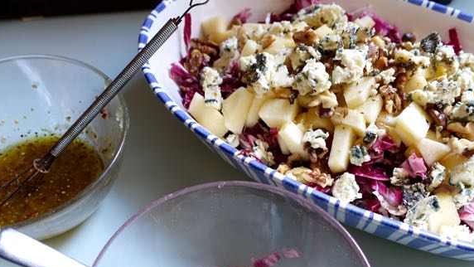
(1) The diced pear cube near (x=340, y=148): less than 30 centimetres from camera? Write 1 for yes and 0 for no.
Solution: 0
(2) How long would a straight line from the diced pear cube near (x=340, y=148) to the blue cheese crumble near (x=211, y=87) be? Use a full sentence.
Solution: Going straight from the diced pear cube near (x=340, y=148) to the blue cheese crumble near (x=211, y=87) covers 8.5 centimetres.
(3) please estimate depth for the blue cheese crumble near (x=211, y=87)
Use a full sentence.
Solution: Seen from the camera, the blue cheese crumble near (x=211, y=87) lies at a depth of 43.8 centimetres.
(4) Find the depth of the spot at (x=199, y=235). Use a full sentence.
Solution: The spot at (x=199, y=235) is at a depth of 39.1 centimetres.
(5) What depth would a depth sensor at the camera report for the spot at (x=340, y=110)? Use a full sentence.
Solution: By my estimate, the spot at (x=340, y=110) is 41.2 centimetres from the camera.
